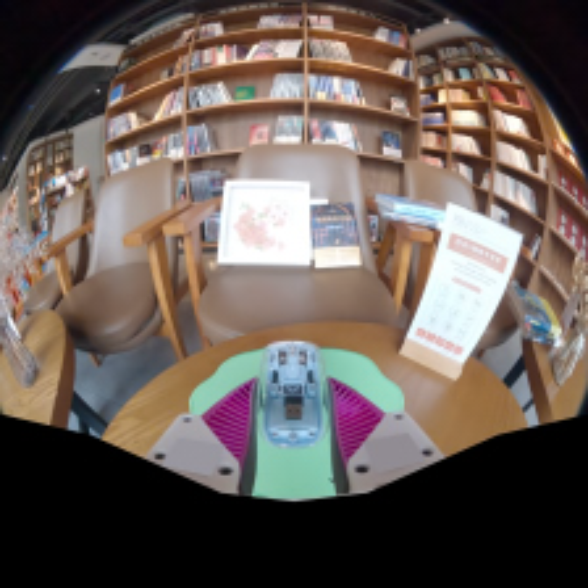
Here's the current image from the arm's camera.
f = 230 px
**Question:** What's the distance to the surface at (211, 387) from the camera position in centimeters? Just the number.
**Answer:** 25.2

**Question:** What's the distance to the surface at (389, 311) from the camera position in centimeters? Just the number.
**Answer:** 53.5

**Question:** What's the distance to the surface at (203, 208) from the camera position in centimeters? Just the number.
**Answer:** 60.7

